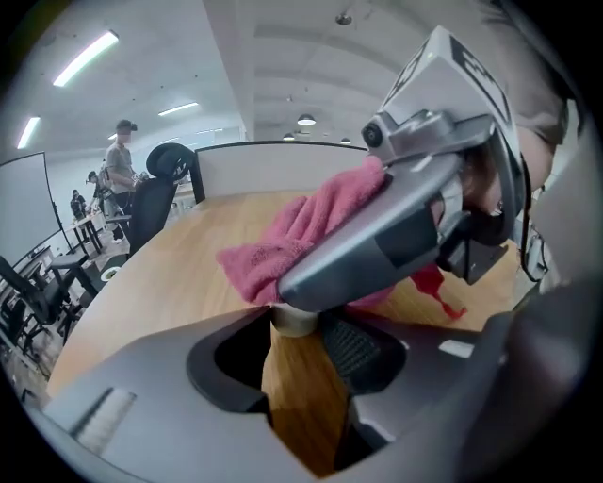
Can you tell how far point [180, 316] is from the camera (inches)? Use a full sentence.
From the look of it, point [180, 316] is 4.3 inches from the camera.
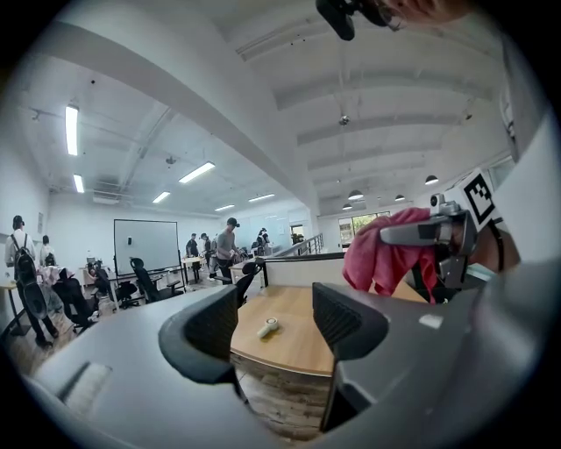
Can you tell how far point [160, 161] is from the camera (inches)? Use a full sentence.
From the look of it, point [160, 161] is 113.9 inches from the camera.
